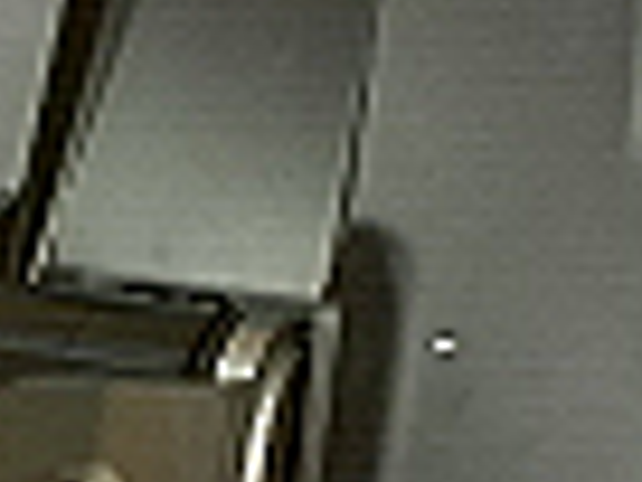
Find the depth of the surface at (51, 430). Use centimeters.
approx. 21.5 centimeters

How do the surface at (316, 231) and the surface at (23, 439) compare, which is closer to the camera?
the surface at (23, 439)

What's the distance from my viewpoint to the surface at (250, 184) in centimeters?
approx. 47.4 centimeters

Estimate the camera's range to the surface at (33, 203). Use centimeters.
approx. 48.0 centimeters

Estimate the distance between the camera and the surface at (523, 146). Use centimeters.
approx. 42.5 centimeters

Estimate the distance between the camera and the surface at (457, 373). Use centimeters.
approx. 40.1 centimeters

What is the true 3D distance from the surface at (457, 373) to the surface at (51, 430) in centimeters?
approx. 22.9 centimeters

